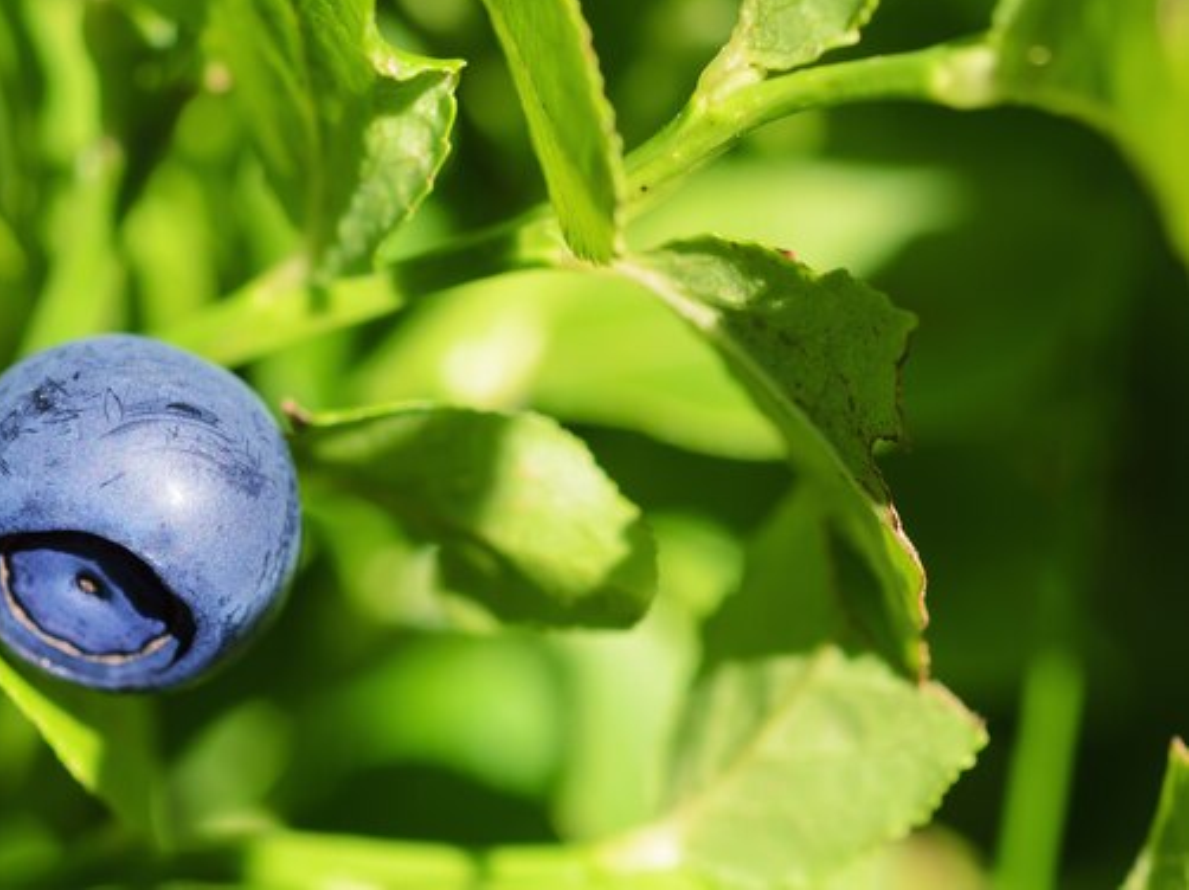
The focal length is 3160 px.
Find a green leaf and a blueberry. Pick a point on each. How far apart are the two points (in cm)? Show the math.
Green leaf: at (813, 389), depth ≈ 6.9 cm
Blueberry: at (124, 512), depth ≈ 6.9 cm
Gap across the image ≈ 1.5 cm
Depth gap = 6.9 − 6.9 = 0.0 cm
Straight-line distance = √(gap across the image² + depth gap²) = √(1.5² + 0.0²) = 1.5 cm
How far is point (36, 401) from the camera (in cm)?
7.0
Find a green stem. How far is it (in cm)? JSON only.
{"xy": [538, 230], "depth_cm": 7.2}
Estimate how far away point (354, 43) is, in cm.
7.0
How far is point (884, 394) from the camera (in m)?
0.068
